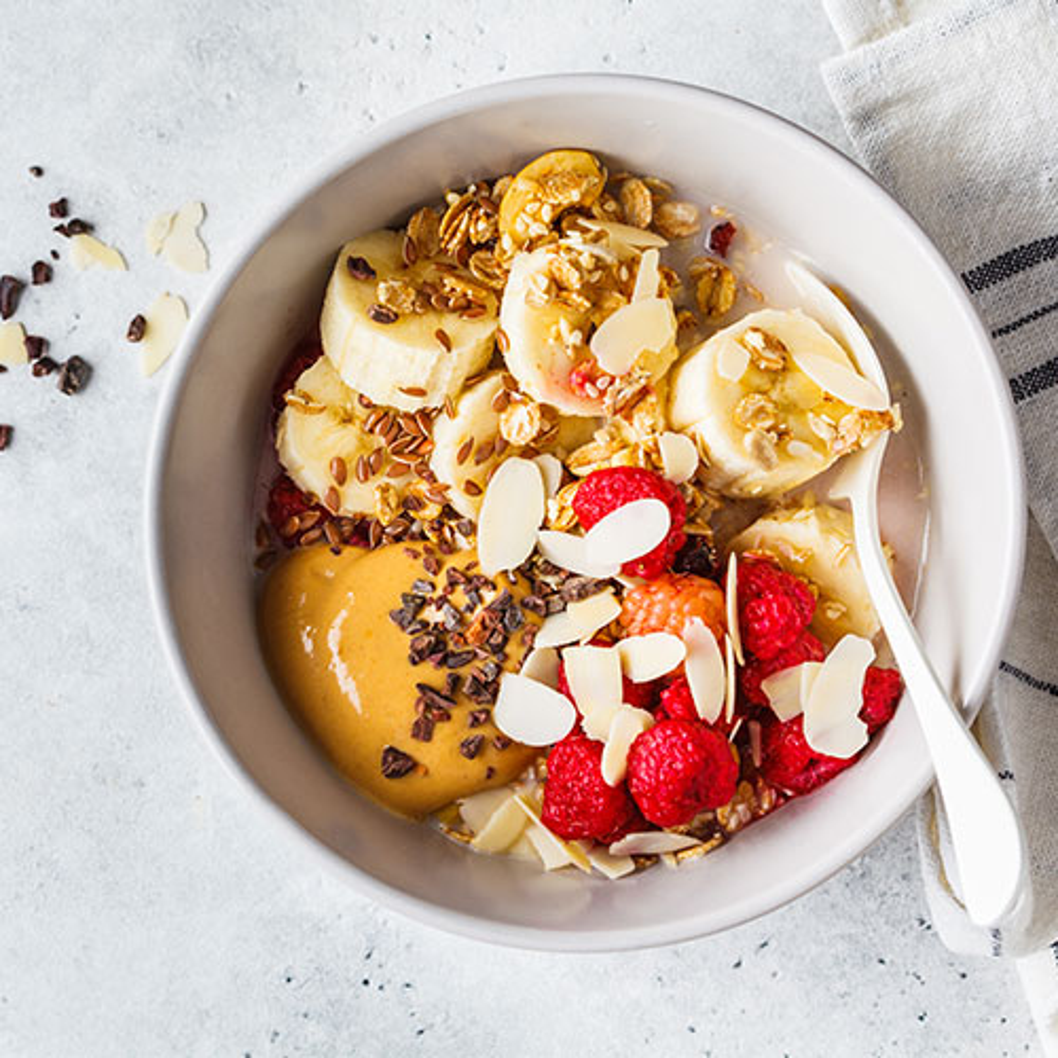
> The breakfast bowl with fruit at (576, 515): how wide?
[1] 11.4cm
[2] 8.1cm
[3] 22.4cm
[4] 16.0cm
[4]
> Planning a pinch grasp on the raspberry at (625, 491): how wide is it?
[1] 4.0cm
[2] 2.1cm
[2]
> Verify: width of the white ceramic bowl at (288, 305) > 6.7cm?
[1] No
[2] Yes
[2]
> How long is the white spoon at (927, 695) in actual size?
[1] 70.1cm
[2] 12.1cm
[3] 21.7cm
[4] 39.0cm
[2]
